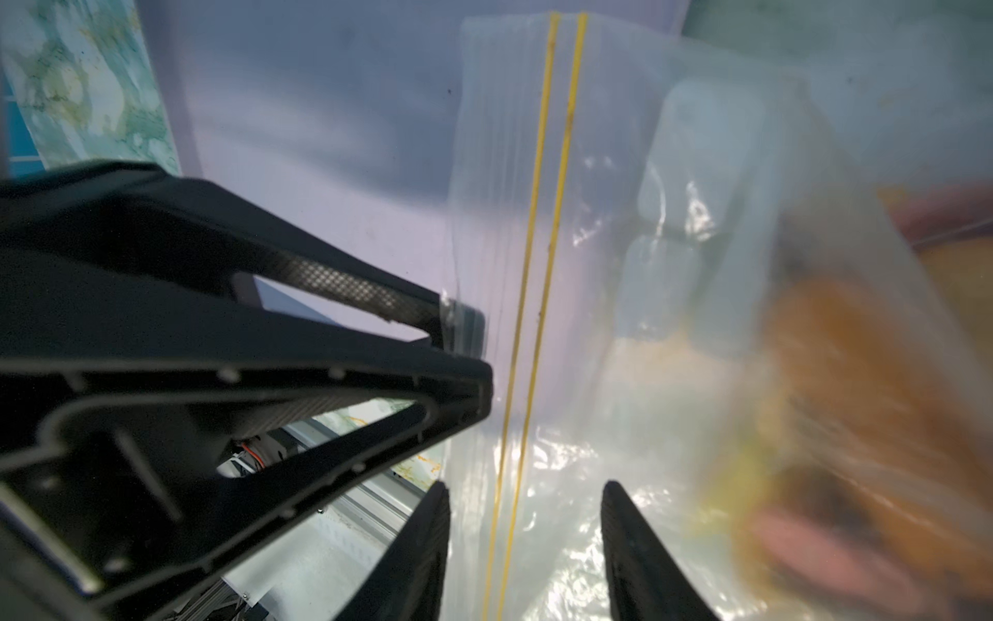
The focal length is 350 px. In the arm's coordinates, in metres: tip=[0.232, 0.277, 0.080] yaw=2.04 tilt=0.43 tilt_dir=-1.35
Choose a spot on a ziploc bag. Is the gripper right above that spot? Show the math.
Ziploc bag: at (722, 343)
Going straight down, the gripper lands at: (579, 376)
Gap right in the image ~ 0.049 m
Gap up in the image ~ 0.027 m
Image right, in the arm's axes = (cos(yaw), sin(yaw)) = (cos(2.04), sin(2.04)) = (-0.452, 0.892)
Image up, in the arm's axes = (-sin(yaw), cos(yaw)) = (-0.892, -0.452)
Move = gap right * image right + gap up * image up = 0.049 * (-0.452, 0.892) + 0.027 * (-0.892, -0.452) = (-0.046, 0.032) m
Goal = tip + move = (0.232, 0.277) + (-0.046, 0.032) = (0.186, 0.309) m
Length of the move = sqrt((-0.046)**2 + 0.032**2) = 0.056 m
Lined up (within 0.02 m)? 0.056 >= 0.02, so no
